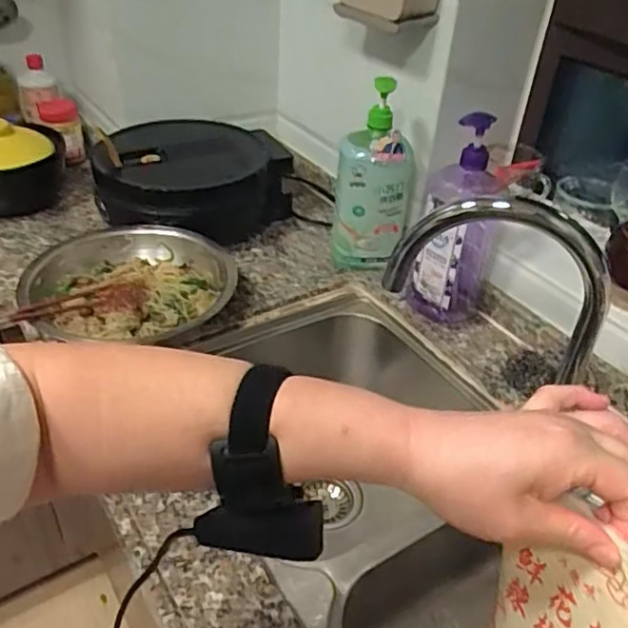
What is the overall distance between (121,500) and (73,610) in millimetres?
950

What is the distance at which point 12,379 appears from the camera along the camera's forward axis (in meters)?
0.304

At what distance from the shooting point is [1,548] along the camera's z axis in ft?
3.980

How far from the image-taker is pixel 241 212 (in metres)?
1.044

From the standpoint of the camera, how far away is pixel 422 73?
97.8 cm

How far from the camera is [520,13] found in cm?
93.5

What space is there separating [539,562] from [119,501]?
439mm

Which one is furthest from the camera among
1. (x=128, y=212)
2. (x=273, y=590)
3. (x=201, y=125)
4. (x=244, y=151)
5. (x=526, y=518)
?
(x=201, y=125)

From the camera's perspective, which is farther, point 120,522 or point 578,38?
point 578,38

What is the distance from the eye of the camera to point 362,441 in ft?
1.035

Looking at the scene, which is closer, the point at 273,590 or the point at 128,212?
the point at 273,590

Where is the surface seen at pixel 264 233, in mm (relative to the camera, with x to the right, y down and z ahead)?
(-88, -141, 1091)

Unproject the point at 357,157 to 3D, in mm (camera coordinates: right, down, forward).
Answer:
(64, -233, 925)

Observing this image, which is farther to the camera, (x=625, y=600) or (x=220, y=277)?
(x=220, y=277)

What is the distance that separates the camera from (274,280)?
99.6 cm

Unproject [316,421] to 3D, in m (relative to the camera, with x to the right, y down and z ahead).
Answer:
(0.001, 0.055, 0.316)

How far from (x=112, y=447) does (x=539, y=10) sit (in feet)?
3.067

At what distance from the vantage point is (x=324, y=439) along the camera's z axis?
1.030ft

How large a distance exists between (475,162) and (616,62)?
40.8 cm

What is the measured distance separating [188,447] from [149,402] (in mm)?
30

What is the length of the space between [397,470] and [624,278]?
0.606 m

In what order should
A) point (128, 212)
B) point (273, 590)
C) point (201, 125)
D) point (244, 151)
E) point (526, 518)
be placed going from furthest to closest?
1. point (201, 125)
2. point (244, 151)
3. point (128, 212)
4. point (273, 590)
5. point (526, 518)

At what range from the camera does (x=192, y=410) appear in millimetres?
315
